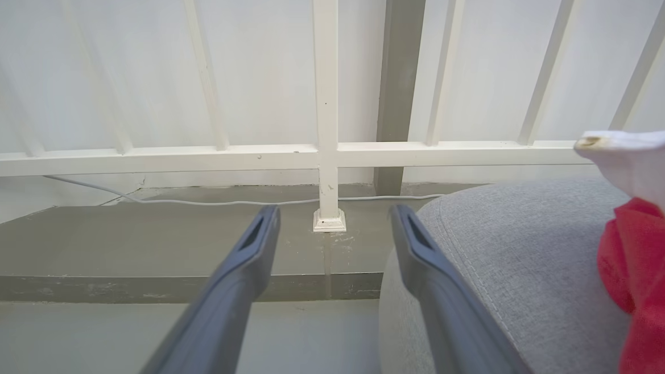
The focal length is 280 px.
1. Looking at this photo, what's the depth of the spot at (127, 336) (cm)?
47.4cm
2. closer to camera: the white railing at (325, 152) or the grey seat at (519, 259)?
the grey seat
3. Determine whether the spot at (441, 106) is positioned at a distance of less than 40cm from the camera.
no
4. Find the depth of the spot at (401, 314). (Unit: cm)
25.4cm
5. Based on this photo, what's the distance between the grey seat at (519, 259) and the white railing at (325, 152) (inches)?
15.6in
